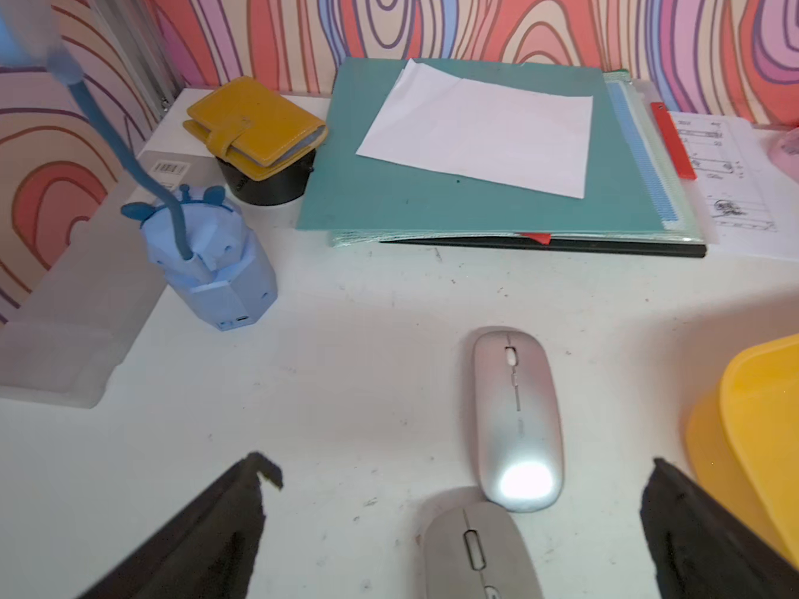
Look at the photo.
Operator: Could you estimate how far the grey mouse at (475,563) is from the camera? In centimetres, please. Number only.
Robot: 20.7
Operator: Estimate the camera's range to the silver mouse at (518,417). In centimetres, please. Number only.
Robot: 25.7
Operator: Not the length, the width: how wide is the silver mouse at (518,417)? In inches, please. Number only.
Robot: 2.2
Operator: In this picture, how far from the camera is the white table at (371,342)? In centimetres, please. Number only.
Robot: 30.4
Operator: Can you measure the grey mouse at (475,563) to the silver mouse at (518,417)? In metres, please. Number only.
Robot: 0.079
